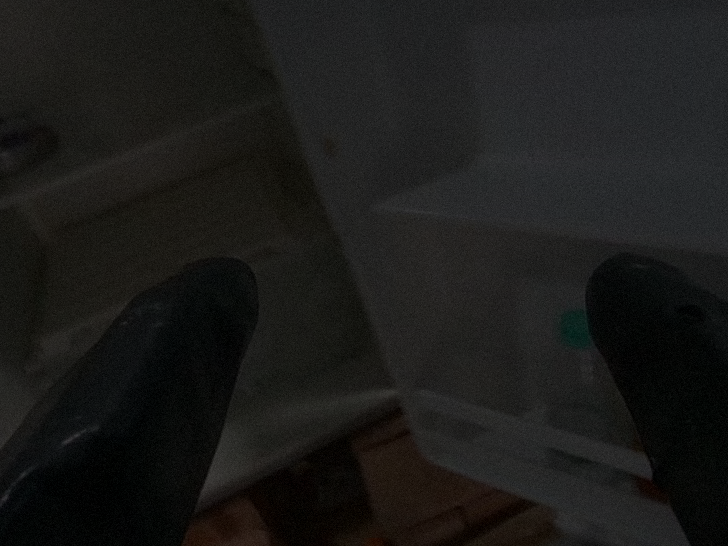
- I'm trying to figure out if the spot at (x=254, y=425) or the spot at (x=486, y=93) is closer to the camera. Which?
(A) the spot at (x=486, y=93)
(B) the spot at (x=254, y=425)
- (A)
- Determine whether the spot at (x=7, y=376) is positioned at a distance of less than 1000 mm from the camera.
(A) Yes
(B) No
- (A)
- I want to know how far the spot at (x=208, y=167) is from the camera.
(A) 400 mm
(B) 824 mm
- (B)
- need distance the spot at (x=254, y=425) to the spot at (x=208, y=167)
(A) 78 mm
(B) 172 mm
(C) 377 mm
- (C)
